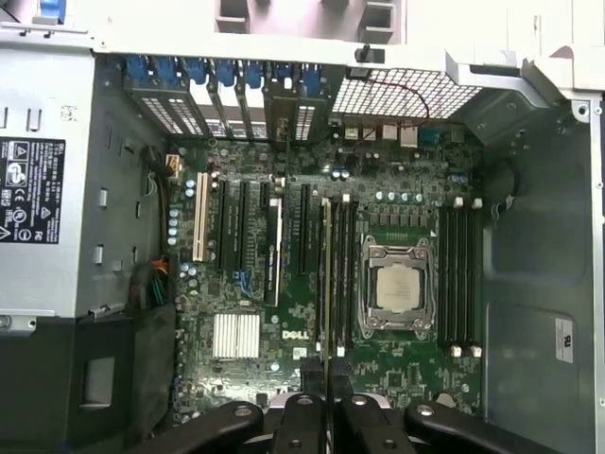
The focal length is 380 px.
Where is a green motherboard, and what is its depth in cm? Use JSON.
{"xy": [274, 227], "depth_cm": 30.7}
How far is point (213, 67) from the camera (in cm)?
26.4
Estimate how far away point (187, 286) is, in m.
0.369
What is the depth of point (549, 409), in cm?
28.2
